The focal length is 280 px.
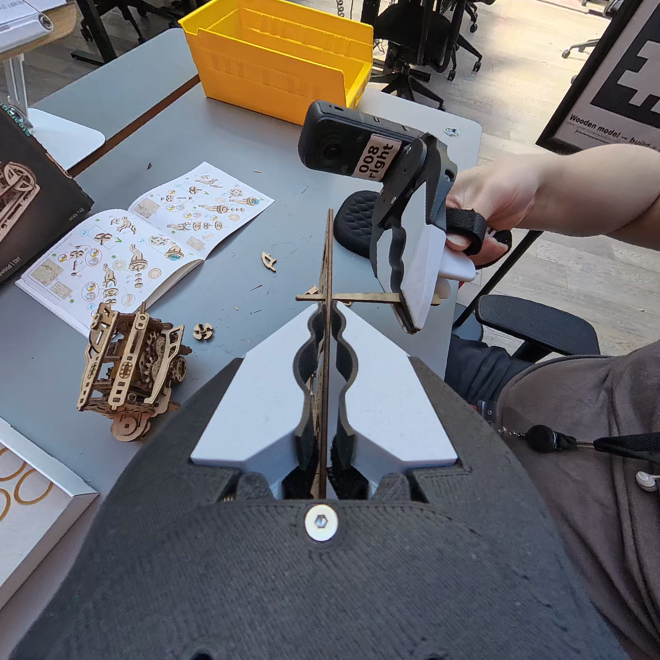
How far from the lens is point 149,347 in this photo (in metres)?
0.238

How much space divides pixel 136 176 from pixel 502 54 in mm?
4102

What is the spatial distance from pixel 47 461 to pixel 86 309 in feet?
0.520

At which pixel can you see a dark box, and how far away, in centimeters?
(32, 200), 31.3 centimeters

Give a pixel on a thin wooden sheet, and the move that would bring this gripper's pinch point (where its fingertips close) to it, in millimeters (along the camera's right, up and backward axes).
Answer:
(329, 250), offset (0, 35, -17)

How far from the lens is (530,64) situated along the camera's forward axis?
278.2 cm

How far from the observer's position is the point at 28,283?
0.319m

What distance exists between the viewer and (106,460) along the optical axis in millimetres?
254

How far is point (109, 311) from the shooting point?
23.7cm

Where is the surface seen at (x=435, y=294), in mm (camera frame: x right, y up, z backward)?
(81, 27, -213)

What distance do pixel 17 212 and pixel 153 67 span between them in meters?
0.479

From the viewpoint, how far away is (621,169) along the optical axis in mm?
265

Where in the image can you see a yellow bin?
(282, 61)

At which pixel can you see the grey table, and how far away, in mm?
(221, 150), 471 mm

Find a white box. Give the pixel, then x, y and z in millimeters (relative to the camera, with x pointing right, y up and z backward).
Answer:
(28,500), at (-254, -144, -234)

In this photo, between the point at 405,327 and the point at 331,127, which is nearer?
the point at 405,327

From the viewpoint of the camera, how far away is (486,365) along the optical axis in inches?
19.72

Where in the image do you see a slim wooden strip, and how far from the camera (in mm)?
(364, 296), 171 mm

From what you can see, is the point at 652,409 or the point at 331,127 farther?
the point at 652,409

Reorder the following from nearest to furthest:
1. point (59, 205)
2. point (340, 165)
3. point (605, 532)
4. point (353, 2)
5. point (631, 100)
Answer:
point (340, 165), point (605, 532), point (59, 205), point (631, 100), point (353, 2)

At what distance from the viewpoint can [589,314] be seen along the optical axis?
1362 mm

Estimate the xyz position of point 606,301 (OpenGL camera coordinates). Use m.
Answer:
(1.412, 0.143, -1.412)

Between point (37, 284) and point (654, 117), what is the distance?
1.000m
